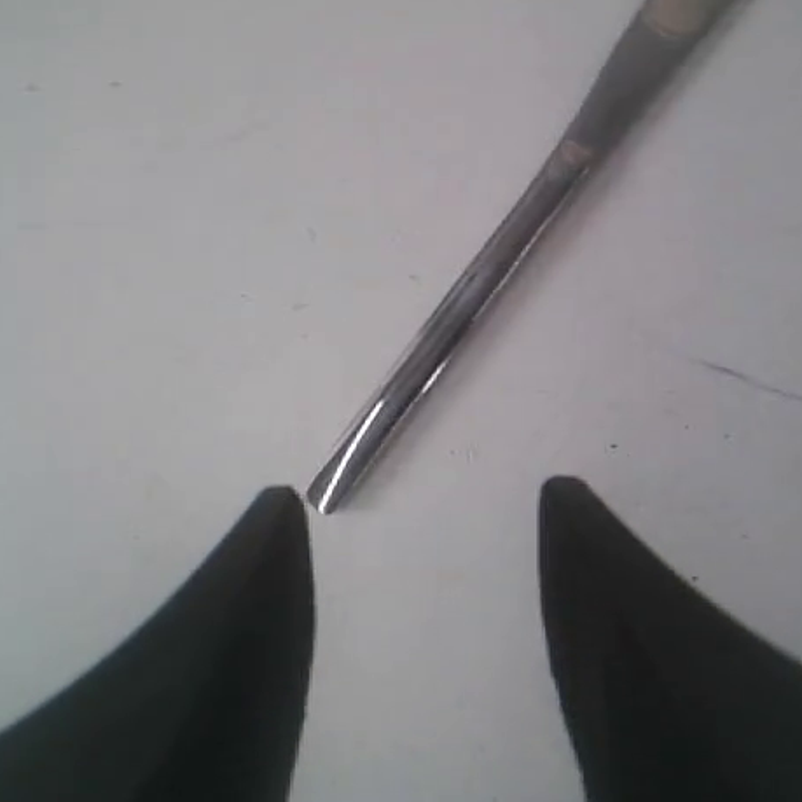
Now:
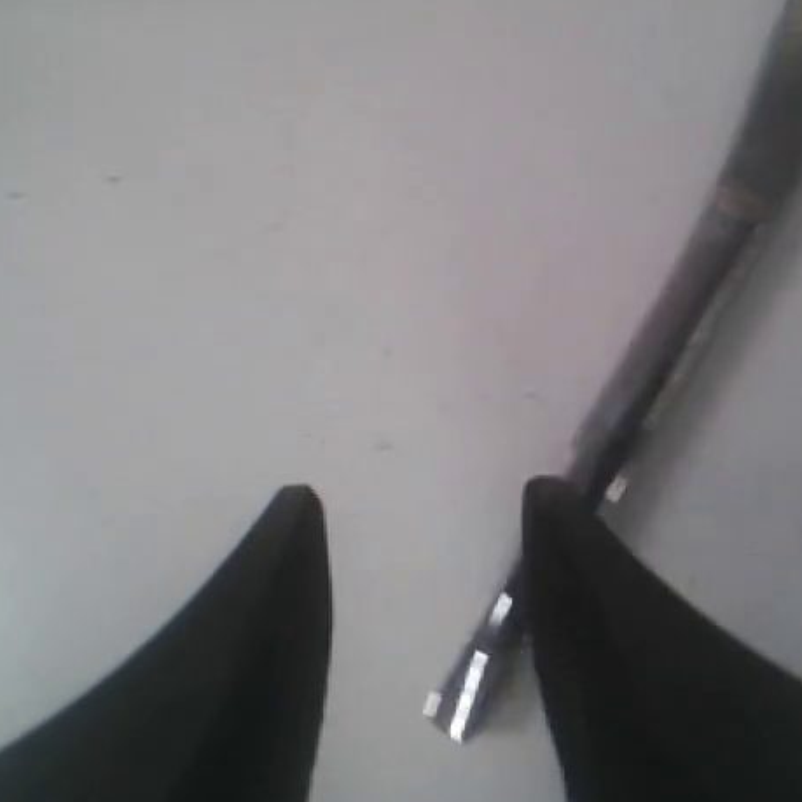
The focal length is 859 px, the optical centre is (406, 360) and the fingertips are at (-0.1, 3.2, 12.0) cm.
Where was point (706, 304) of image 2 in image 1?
[537, 227]
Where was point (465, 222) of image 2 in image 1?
[372, 149]
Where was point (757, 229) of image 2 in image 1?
[585, 171]
